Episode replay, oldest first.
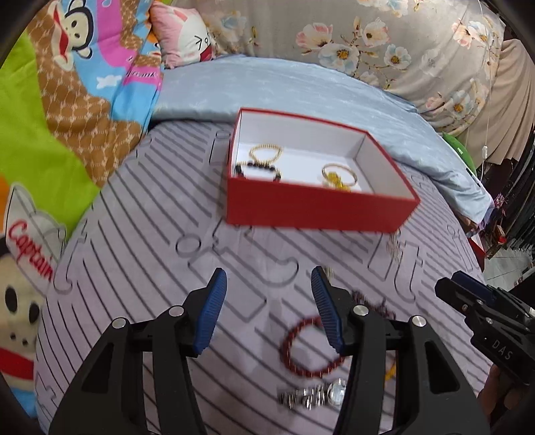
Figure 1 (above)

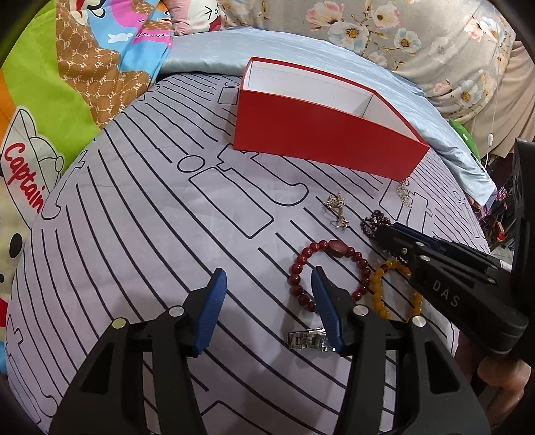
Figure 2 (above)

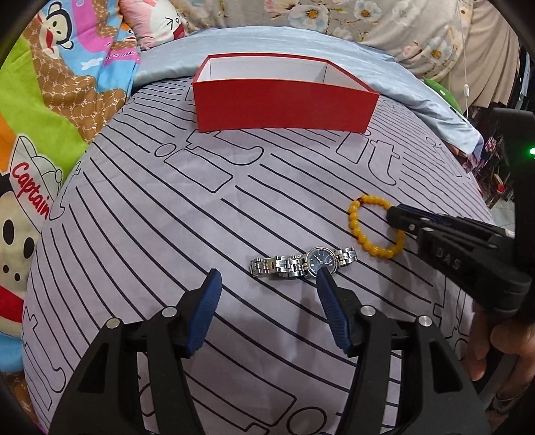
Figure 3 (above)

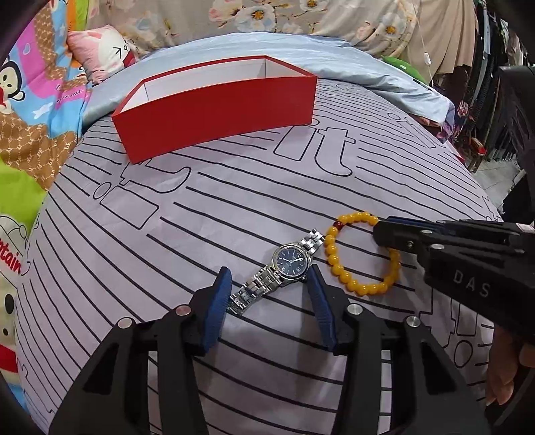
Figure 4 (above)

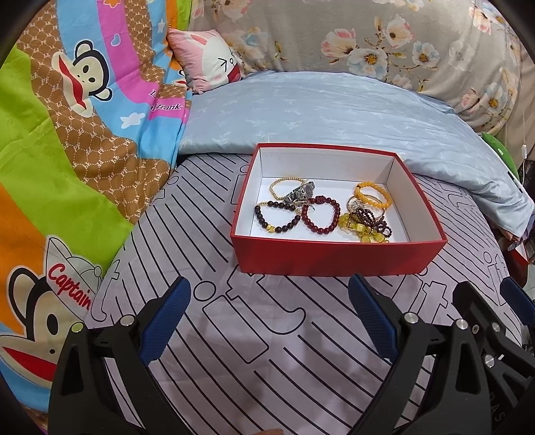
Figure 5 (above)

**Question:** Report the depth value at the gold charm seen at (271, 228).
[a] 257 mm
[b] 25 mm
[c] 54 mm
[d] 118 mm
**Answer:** [a] 257 mm

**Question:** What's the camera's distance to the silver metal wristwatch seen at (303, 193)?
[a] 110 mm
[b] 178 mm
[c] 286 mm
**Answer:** [c] 286 mm

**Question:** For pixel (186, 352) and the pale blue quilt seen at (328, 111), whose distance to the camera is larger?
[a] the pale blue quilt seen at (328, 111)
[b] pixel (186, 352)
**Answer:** [a] the pale blue quilt seen at (328, 111)

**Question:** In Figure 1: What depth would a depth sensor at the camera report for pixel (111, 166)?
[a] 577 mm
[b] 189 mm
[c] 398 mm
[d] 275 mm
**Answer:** [d] 275 mm

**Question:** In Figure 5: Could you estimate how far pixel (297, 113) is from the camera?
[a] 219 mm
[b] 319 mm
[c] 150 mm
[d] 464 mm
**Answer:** [d] 464 mm

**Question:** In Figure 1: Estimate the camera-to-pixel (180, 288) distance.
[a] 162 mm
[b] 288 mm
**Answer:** [a] 162 mm

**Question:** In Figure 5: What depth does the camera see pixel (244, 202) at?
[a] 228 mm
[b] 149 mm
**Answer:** [a] 228 mm

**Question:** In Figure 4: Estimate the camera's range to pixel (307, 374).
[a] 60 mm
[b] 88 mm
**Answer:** [b] 88 mm

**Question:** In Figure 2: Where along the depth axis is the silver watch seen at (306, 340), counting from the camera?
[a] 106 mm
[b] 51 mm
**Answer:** [a] 106 mm

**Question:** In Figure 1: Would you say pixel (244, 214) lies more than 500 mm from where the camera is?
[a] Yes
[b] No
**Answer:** [b] No

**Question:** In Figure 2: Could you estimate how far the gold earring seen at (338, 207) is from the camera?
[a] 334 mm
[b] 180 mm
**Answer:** [b] 180 mm

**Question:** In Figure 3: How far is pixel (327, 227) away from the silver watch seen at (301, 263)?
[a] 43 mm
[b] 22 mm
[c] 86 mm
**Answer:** [a] 43 mm

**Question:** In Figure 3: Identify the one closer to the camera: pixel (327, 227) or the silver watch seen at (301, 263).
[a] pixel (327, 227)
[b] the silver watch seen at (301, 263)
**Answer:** [b] the silver watch seen at (301, 263)

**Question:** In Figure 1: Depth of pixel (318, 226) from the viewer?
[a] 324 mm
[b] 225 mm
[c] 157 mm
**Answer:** [b] 225 mm

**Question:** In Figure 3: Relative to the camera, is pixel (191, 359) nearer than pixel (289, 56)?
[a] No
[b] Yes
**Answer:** [b] Yes

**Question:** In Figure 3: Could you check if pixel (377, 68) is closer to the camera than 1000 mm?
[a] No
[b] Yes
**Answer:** [b] Yes

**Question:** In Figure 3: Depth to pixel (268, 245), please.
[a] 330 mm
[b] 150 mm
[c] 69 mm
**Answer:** [b] 150 mm

